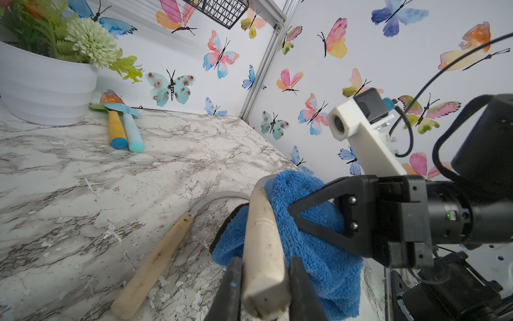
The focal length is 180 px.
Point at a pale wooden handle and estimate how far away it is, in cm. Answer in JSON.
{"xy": [129, 301], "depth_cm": 17.3}
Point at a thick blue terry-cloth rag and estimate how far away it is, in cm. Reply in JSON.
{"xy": [332, 265], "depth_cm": 15.0}
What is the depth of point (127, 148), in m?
0.35
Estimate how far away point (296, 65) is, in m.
0.72
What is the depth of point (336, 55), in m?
0.64
